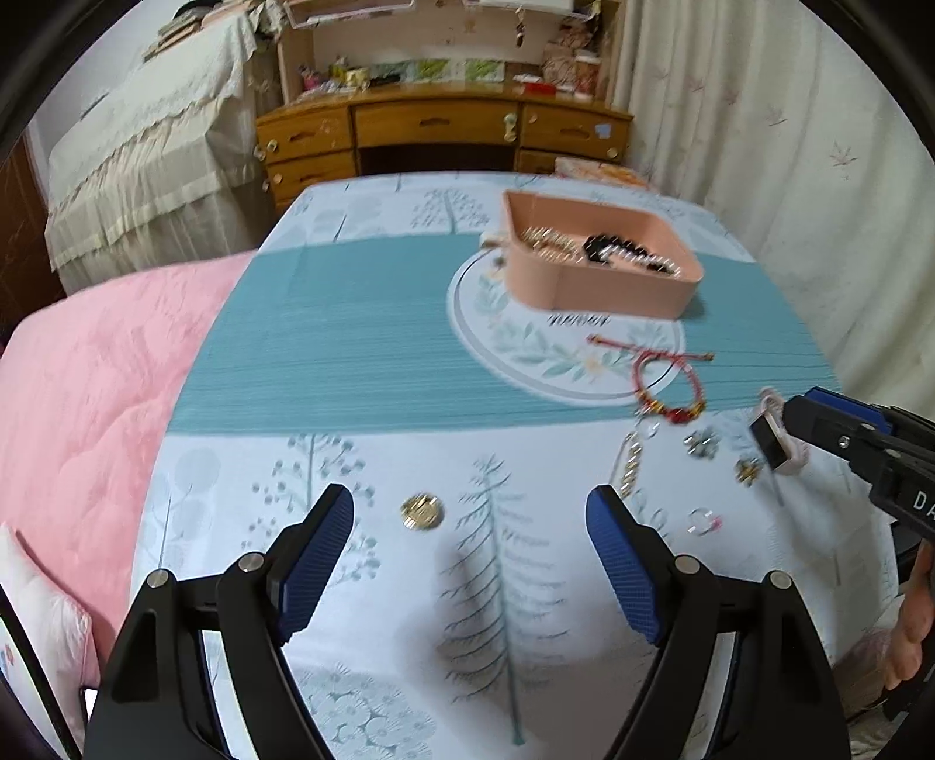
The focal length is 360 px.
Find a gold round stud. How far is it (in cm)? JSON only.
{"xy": [422, 512], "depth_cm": 18.6}
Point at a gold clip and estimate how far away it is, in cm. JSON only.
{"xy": [630, 465], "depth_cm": 20.1}
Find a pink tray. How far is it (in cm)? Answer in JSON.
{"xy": [591, 293], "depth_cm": 26.1}
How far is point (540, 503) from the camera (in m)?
0.189
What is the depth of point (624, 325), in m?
0.272
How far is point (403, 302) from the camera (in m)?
0.282
